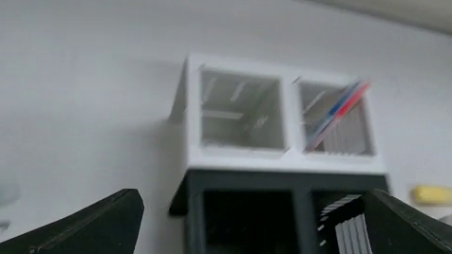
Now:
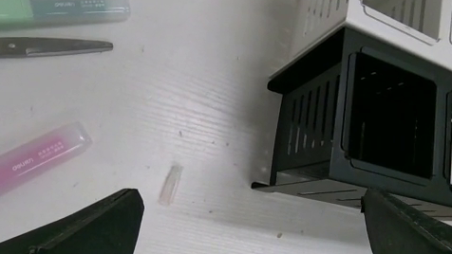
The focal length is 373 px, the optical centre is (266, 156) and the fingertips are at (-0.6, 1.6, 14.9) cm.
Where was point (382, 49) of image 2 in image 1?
[228, 179]
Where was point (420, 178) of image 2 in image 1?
out of view
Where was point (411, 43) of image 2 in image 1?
[258, 162]
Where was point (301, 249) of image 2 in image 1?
out of view
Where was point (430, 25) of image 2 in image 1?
[278, 137]
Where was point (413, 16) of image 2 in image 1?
[267, 131]
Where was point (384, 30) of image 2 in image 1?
[227, 161]
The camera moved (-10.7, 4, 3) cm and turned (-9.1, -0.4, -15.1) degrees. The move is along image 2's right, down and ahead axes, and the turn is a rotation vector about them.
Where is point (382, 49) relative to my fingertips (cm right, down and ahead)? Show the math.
Match in image 1: (228, 179)
Lens distortion: small
Without the rotation = (228, 179) rotated by (9.1, 0.4, 15.1) degrees = (234, 110)
Parallax in x = 234 - 382 = -148 px
Pixels from centre = 234 - 266 = -32 px
Depth = (focal length · move right - pixels from centre · move ahead) / parallax = (373 · (-10.7) - (-32) · 3) / (-148) = (-3991.1 - (-96)) / (-148) = -3895.1 / (-148) = 26.3 cm
Right of the camera = (x - centre x) · depth / focal length = (382 - 266) · 26.3 / 373 = 8.2 cm
Down from the camera = (y - centre y) · depth / focal length = (49 - 156) · 26.3 / 373 = -7.5 cm
Offset = (right, down, depth) - fingertips = (8.2, -7.5, 26.3) - (-0.6, 1.6, 14.9) = (8.8, -9.1, 11.4) cm
Between the fingers? no
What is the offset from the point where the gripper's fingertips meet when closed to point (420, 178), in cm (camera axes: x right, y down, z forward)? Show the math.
Match in image 1: out of view, so can't triangulate
Depth by eye ≈ 25.8 cm
Right of the camera = (x - centre x) · depth / focal length = (420 - 266) · 25.8 / 373 = 10.7 cm
Down from the camera = (y - centre y) · depth / focal length = (178 - 156) · 25.8 / 373 = 1.5 cm
Offset = (right, down, depth) - fingertips = (10.7, 1.5, 25.8) - (-0.6, 1.6, 14.9) = (11.3, -0.1, 10.9) cm
Between the fingers? no
